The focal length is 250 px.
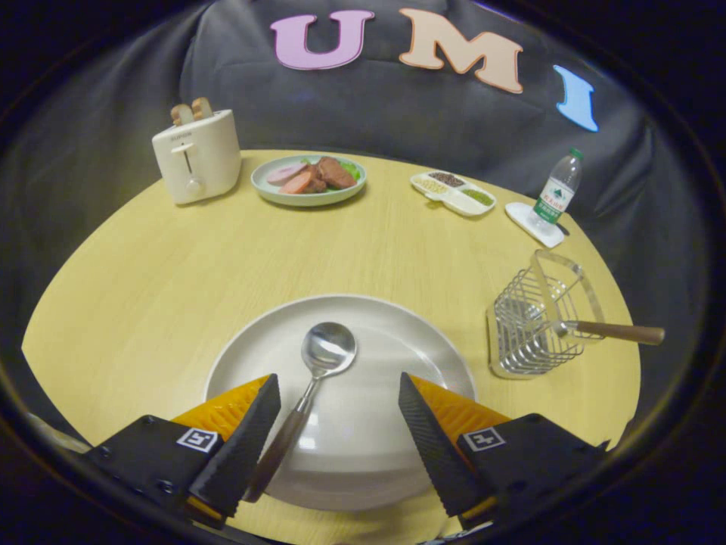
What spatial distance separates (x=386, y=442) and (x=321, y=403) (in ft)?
0.214

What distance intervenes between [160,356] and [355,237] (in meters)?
0.293

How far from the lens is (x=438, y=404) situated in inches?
4.09

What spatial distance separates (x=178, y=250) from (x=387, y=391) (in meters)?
0.339

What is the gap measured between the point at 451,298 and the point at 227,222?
13.44 inches

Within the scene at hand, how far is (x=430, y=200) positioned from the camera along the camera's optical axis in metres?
0.434

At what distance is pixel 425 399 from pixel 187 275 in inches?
11.71

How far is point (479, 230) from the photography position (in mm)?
386

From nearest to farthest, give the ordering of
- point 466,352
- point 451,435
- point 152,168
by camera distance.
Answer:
1. point 451,435
2. point 466,352
3. point 152,168

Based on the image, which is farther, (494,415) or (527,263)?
(527,263)

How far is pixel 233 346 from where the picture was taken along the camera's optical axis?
173 mm

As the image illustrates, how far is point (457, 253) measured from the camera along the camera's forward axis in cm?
33.6

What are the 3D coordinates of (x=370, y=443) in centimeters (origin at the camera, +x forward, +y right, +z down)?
(14.8, 0.9, 15.1)

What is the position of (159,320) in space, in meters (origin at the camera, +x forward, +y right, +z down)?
(0.202, -0.226, 0.059)

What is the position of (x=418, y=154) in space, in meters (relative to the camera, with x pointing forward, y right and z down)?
(0.595, 0.156, -0.371)

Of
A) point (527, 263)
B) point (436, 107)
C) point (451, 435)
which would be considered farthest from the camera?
point (436, 107)

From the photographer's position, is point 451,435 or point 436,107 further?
point 436,107

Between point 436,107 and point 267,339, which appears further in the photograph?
point 436,107

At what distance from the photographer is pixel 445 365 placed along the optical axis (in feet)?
0.640

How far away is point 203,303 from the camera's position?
9.05 inches

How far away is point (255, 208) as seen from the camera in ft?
1.199

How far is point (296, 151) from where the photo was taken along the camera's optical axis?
581mm

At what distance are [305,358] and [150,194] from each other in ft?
1.916
